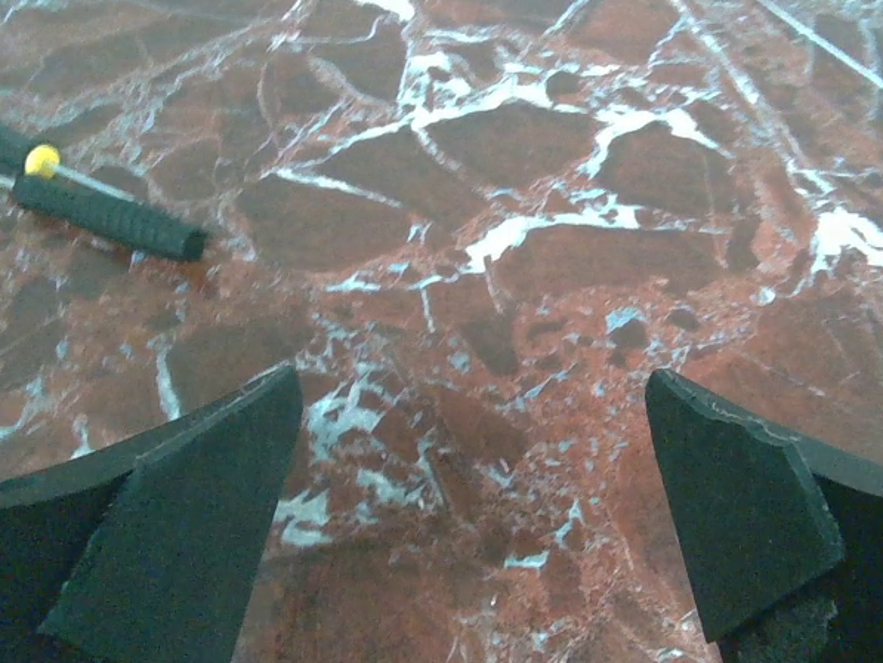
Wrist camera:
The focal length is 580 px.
Could you estimate how far the straight pale strip @ x=800, y=27 is from the fingertips of the gripper, in cm? Roughly is fine.
37 centimetres
